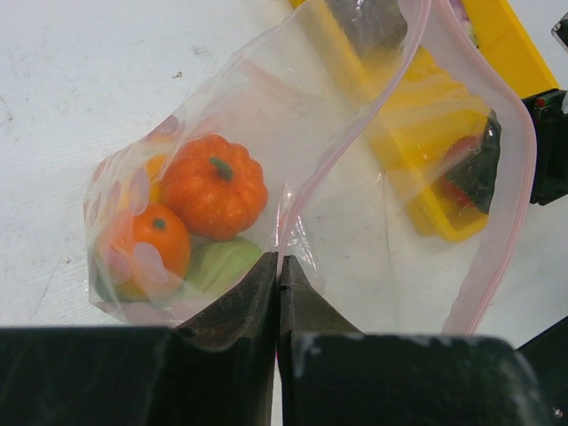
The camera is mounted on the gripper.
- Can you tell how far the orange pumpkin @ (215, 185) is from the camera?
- 27.2 centimetres
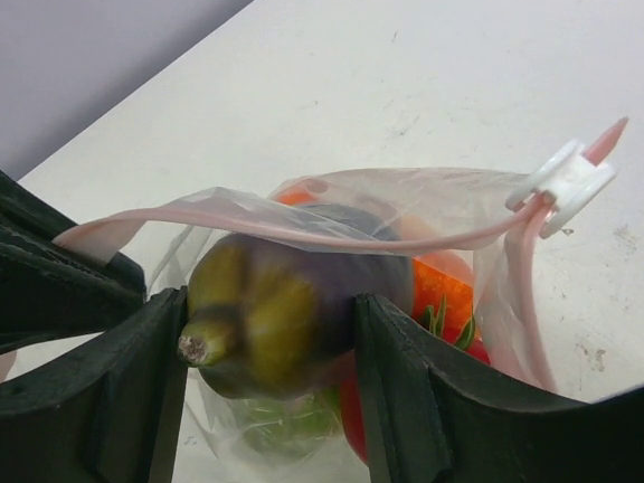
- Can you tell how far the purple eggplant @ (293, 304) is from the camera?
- 12.5 centimetres
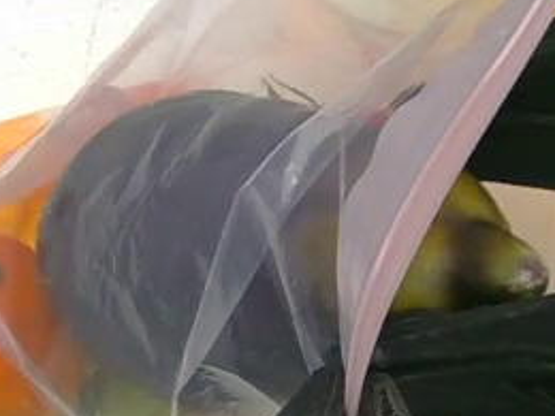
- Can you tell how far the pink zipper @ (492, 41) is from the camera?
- 13.9 centimetres
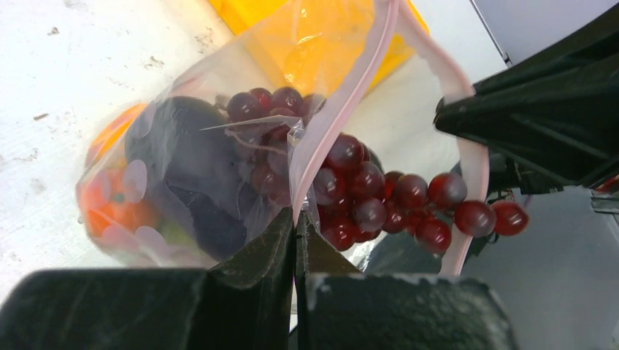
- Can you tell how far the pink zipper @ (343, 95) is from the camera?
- 13.2 centimetres
